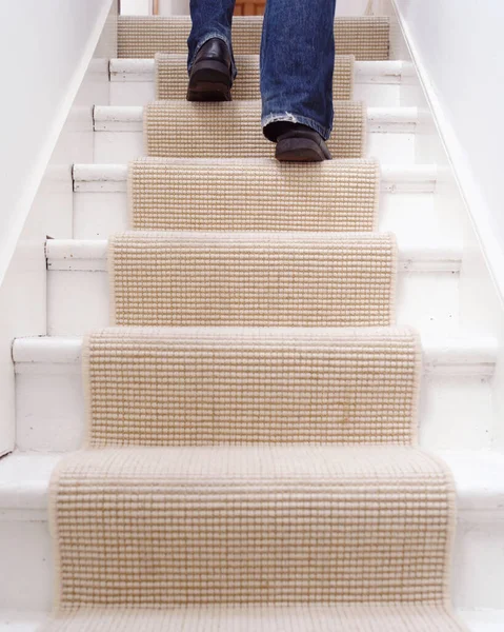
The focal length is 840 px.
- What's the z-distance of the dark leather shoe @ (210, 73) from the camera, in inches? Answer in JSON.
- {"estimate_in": 83.7}
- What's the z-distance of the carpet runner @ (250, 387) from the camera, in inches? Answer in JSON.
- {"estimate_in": 62.8}
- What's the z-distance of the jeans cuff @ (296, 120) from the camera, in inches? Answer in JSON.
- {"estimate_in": 76.2}
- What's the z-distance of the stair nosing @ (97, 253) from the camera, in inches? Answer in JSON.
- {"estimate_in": 69.5}
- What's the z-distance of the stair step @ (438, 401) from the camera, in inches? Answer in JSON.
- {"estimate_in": 64.0}
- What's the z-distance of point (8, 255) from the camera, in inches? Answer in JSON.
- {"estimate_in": 63.5}
